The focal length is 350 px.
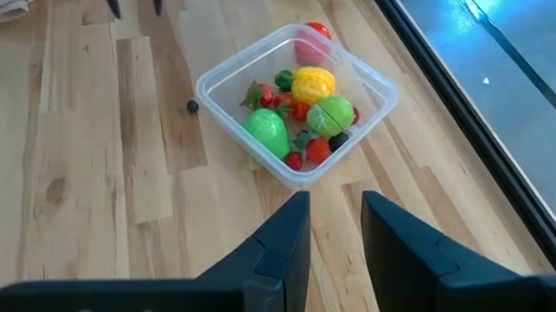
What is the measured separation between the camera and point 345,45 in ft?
1.73

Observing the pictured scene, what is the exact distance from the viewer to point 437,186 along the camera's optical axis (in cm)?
40.7

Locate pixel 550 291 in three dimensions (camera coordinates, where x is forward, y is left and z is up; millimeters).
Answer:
(33, -27, -13)

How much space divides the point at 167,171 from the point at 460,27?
2.25 m

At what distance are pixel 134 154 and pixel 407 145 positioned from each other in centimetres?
32.6

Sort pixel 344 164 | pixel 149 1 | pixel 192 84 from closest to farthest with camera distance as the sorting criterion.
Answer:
pixel 344 164 → pixel 192 84 → pixel 149 1

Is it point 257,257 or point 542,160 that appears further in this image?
point 542,160

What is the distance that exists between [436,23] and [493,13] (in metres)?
0.45

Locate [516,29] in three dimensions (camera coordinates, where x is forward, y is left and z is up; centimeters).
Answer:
(209.7, -151.1, 80.1)

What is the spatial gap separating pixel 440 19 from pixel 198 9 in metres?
2.03

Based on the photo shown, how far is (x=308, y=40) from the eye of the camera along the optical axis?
1.452ft

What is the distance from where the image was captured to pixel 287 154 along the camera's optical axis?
38.9 centimetres

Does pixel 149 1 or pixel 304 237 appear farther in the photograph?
pixel 149 1

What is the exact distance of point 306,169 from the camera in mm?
400

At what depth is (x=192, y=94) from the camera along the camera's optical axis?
45.8cm

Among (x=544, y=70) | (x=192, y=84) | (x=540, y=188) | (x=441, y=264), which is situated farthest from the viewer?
(x=544, y=70)

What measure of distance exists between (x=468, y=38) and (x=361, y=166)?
2.05m

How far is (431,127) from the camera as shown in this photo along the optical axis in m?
0.45

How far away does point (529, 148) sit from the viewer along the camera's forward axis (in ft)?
5.28

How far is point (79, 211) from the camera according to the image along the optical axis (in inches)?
14.54

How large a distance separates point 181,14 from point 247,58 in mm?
197

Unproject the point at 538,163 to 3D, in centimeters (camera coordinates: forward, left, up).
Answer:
(156.5, -122.3, -3.7)

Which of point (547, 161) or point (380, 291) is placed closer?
point (380, 291)
